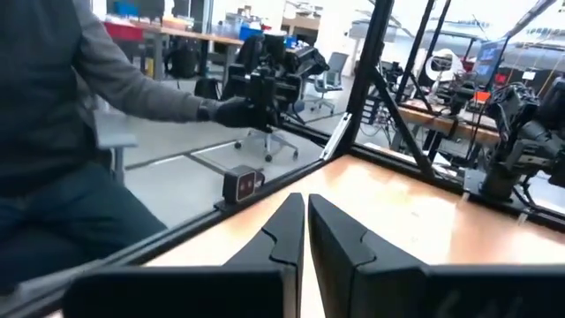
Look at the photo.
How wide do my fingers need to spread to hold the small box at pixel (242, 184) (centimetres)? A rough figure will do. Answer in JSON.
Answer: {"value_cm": 7}
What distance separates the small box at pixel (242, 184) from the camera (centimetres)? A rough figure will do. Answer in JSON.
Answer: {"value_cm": 43}
